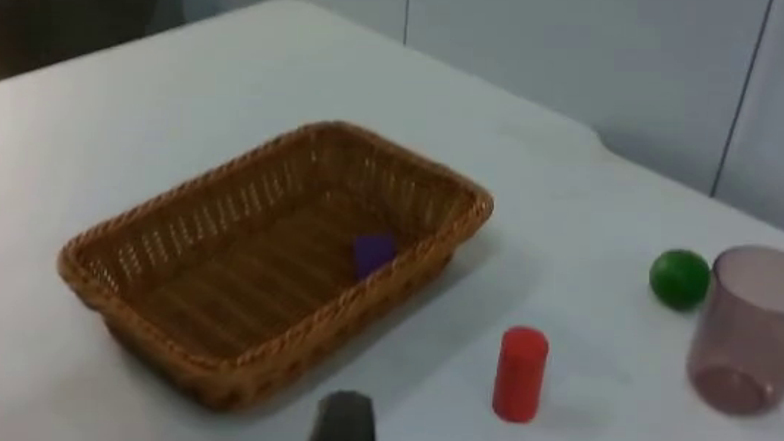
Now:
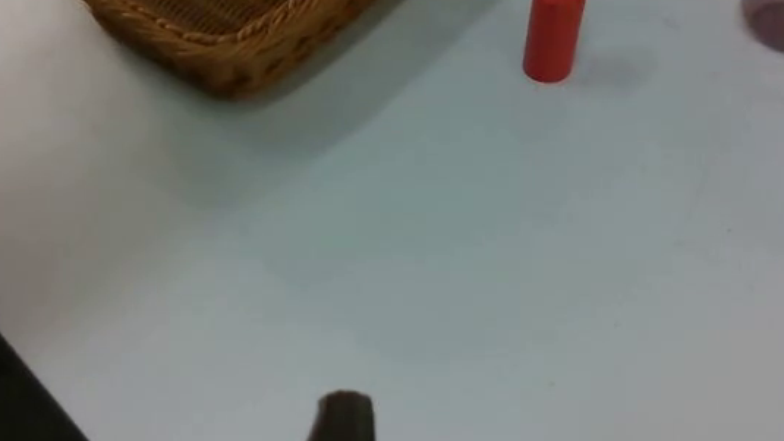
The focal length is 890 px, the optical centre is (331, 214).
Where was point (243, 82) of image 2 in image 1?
[238, 399]
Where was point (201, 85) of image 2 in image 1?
[197, 399]
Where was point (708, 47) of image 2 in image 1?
[660, 403]
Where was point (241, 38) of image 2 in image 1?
[240, 364]
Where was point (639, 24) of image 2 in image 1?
[597, 375]
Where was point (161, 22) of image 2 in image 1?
[170, 344]
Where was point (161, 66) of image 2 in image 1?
[162, 378]
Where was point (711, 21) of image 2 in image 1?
[662, 378]
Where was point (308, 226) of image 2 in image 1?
out of view
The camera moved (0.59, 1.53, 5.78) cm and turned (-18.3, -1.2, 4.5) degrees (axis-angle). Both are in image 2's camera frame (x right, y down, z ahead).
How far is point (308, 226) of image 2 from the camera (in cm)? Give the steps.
Match in image 1: out of view, so can't triangulate
Depth ≈ 48.1 cm
